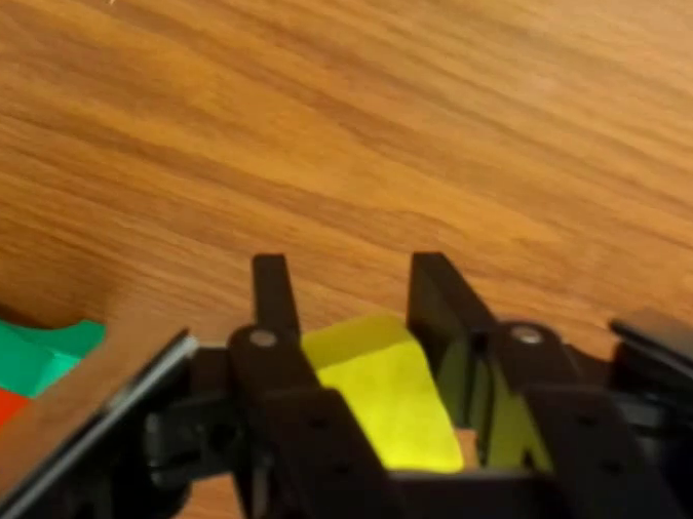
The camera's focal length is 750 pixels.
The nearer to the camera, of point (x=172, y=6) and point (x=691, y=208), is point (x=172, y=6).
The depth of point (x=251, y=214) is 25.9 cm.
Looking through the camera, point (x=148, y=204) is about 25.5 cm away.
The camera sees point (x=150, y=352) at a depth of 11.9 cm.
The camera is separated from point (x=627, y=31) by 24.8 cm.
Seen from the camera, point (x=162, y=484) lies at a depth of 12.0 cm.
